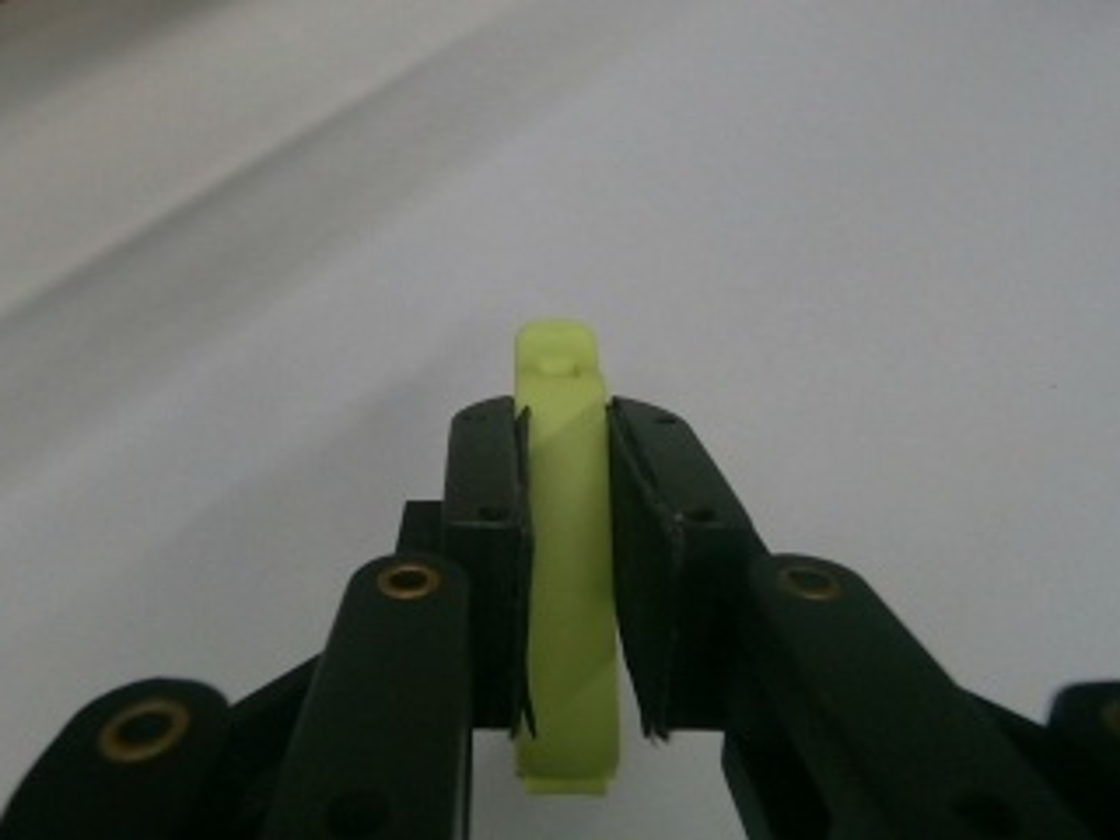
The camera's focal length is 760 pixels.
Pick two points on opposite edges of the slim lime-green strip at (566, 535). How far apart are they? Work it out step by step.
True span ≈ 5.6 cm
Endpoints: (564, 323), (569, 792)
Span in the image = sqrt((569 - 564)^2 + (792 - 323)^2) = 469 px
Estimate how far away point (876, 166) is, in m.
0.19
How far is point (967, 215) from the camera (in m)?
0.19
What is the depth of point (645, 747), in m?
0.12
